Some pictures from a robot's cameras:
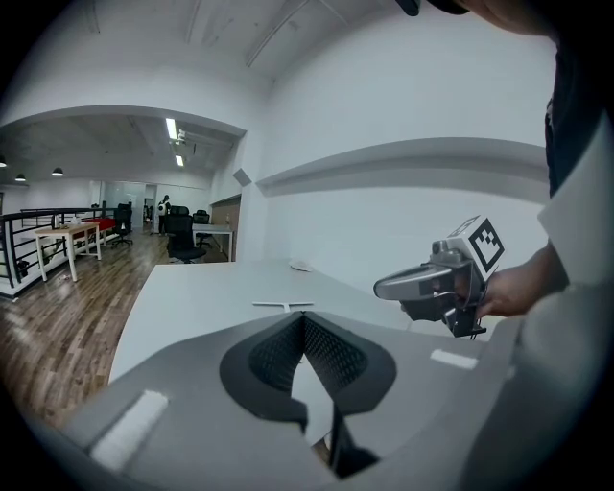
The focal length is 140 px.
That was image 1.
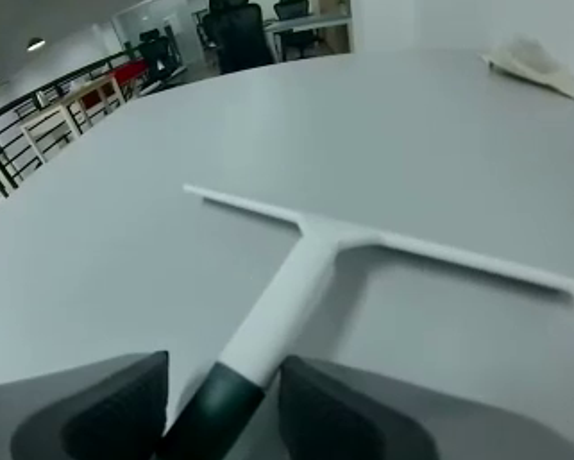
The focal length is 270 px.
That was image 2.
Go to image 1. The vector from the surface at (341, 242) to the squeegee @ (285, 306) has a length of fifty-five centimetres.
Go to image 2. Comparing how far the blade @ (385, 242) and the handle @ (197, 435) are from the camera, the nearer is the handle.
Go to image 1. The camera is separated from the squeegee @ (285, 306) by fifty centimetres.
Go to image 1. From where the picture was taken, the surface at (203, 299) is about forty-nine centimetres away.
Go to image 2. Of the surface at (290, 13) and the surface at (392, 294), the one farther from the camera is the surface at (290, 13).
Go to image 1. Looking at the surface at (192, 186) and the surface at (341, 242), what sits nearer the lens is the surface at (341, 242).
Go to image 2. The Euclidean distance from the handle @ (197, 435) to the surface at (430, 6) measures one hundred twenty-four centimetres.
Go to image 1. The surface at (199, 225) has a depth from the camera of two hundred eighty-seven centimetres.
